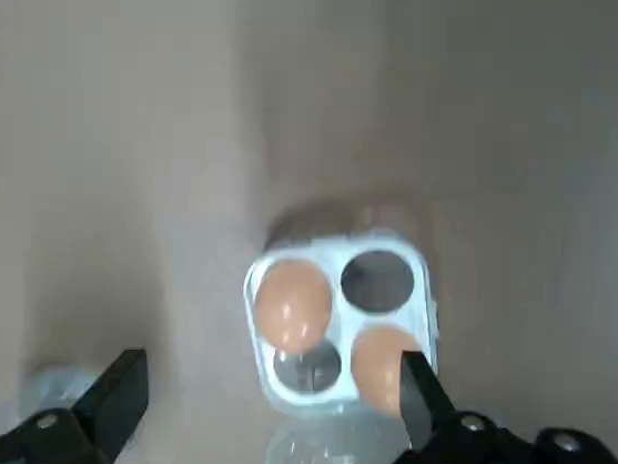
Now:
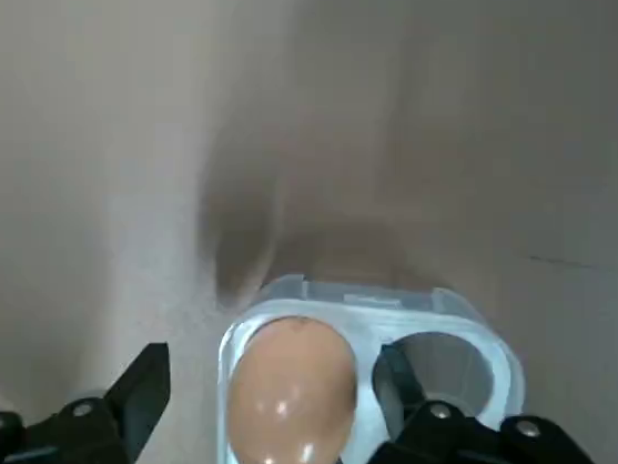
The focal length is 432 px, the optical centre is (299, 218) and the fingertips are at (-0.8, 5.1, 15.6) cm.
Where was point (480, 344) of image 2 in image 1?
[402, 252]
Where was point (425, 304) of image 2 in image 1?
[364, 234]
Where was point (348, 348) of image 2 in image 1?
[322, 271]
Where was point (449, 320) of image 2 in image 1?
[381, 240]
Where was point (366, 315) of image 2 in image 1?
[329, 249]
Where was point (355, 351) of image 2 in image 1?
[327, 272]
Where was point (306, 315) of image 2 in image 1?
[293, 255]
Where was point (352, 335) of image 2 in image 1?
[322, 263]
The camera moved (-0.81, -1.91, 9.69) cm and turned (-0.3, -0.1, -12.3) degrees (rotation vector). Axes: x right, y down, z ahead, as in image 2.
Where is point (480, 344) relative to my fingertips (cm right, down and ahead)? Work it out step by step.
In image 1: (402, 252)
Lens distortion: small
Corrected for the turn = (402, 252) rotated by (0.3, 0.1, 12.3) degrees = (393, 271)
Parallax in x = 393 − 480 = -87 px
Pixels from centre = 393 − 299 = 94 px
Depth = (focal length × move right − pixels from centre × move ahead) / parallax = (432 × (-0.81) − 94 × 9.69) / (-87) = (-349.92 − 910.86) / (-87) = -1260.78 / (-87) = 14.5 cm
Right of the camera = (x − centre x) × depth / focal length = (480 − 299) × 14.5 / 432 = 6.1 cm
Down from the camera = (y − centre y) × depth / focal length = (344 − 218) × 14.5 / 432 = 4.2 cm
From the fingertips = (right, down, depth) − fingertips = (6.1, 4.2, 14.5) − (-0.8, 5.1, 15.6) = (6.9, -0.9, -1.1) cm
Between the fingers? no
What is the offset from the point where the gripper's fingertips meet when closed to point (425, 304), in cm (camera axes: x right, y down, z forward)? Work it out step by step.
In image 1: (364, 234)
Lens distortion: small
Corrected for the turn = (364, 234) rotated by (0.3, 0.1, 12.3) degrees = (360, 245)
Parallax in x = 360 − 425 = -65 px
Pixels from centre = 360 − 299 = 61 px
Depth = (focal length × move right − pixels from centre × move ahead) / parallax = (432 × (-0.81) − 61 × 9.69) / (-65) = (-349.92 − 591.09) / (-65) = -941.01 / (-65) = 14.5 cm
Right of the camera = (x − centre x) × depth / focal length = (425 − 299) × 14.5 / 432 = 4.2 cm
Down from the camera = (y − centre y) × depth / focal length = (304 − 218) × 14.5 / 432 = 2.9 cm
From the fingertips = (right, down, depth) − fingertips = (4.2, 2.9, 14.5) − (-0.8, 5.1, 15.6) = (5.0, -2.2, -1.1) cm
Between the fingers? no
